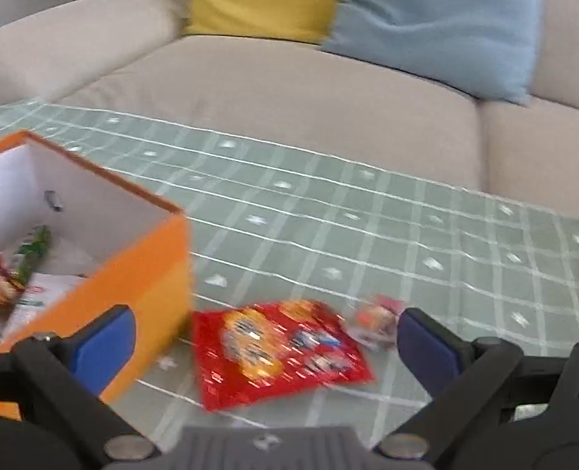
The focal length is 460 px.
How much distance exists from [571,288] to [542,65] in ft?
2.021

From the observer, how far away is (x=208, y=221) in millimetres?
487

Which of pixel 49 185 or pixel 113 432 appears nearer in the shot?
pixel 113 432

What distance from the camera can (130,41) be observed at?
93.5cm

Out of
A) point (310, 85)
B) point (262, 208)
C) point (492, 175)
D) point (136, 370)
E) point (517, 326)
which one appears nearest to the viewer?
point (136, 370)

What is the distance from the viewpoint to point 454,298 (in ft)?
1.381

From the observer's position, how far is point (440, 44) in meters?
0.827

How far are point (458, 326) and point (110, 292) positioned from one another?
11.46 inches

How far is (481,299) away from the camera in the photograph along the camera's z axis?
42.1 centimetres

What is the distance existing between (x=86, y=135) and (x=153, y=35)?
1.665ft

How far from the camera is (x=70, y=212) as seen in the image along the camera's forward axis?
397 millimetres

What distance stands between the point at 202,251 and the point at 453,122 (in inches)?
19.60

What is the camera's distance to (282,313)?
1.185ft

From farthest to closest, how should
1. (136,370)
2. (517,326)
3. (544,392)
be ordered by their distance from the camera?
(517,326) > (136,370) > (544,392)

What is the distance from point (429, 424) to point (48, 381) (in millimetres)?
63

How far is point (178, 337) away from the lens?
1.165ft

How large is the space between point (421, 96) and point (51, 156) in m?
0.640

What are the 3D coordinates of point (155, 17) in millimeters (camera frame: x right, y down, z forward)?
(-329, -538, 1039)

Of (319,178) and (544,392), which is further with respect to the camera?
(319,178)

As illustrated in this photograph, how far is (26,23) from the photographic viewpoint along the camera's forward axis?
826mm

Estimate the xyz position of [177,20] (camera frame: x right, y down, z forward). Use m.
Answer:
(-0.288, -0.552, 1.094)

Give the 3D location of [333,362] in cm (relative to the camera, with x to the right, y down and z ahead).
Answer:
(3.2, 9.3, 32.9)

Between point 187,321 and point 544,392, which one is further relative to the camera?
point 187,321
